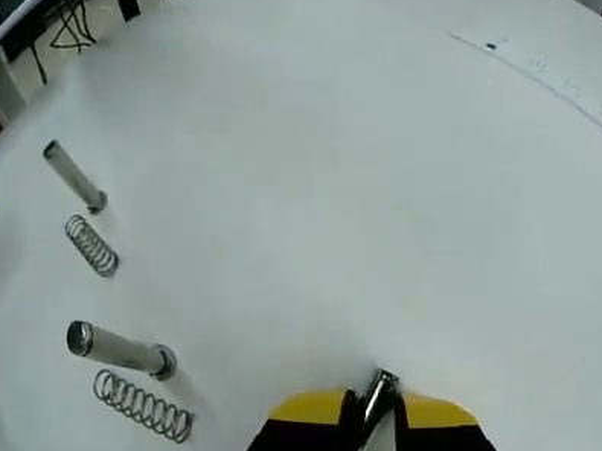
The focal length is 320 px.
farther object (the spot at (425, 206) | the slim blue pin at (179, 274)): not in frame
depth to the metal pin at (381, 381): 4.5 inches
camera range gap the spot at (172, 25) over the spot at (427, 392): 8.7 inches
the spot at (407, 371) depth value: 4.7 inches
